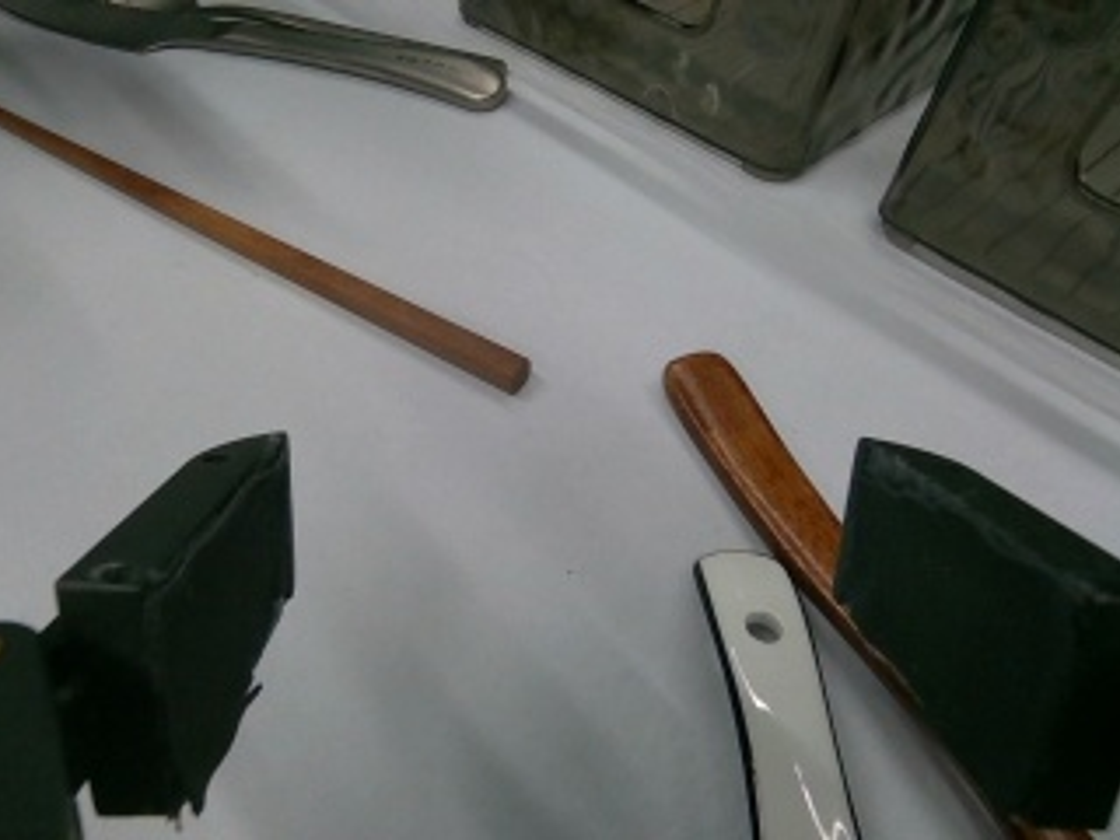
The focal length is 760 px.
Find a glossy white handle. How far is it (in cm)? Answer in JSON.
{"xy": [761, 628], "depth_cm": 13.0}
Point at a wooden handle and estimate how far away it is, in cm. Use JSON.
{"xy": [491, 362], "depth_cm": 17.2}
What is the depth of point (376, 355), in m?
0.181
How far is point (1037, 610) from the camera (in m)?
0.064
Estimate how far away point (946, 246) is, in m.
0.191
